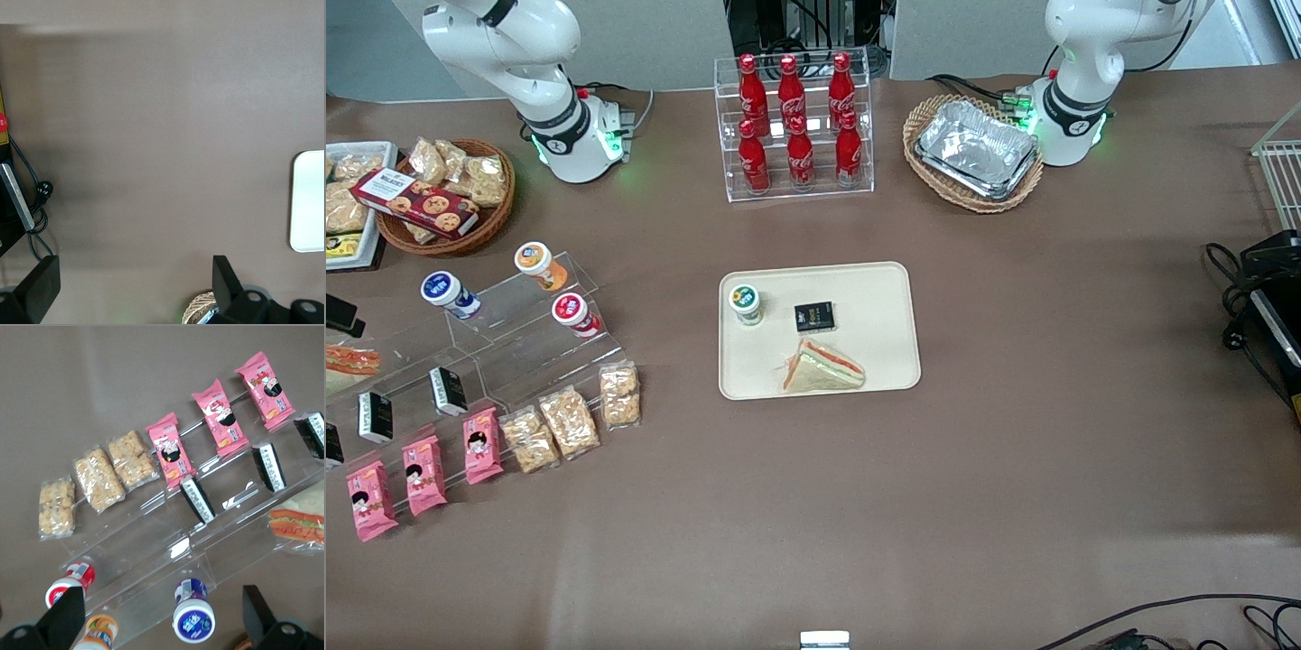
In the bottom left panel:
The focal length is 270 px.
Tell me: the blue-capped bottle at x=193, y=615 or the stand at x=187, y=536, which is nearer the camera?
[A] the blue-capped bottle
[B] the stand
A

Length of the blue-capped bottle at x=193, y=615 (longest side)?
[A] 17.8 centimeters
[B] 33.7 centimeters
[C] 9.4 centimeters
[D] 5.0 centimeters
C

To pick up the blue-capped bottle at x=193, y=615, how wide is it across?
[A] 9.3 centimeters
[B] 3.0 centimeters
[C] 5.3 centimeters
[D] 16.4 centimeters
C

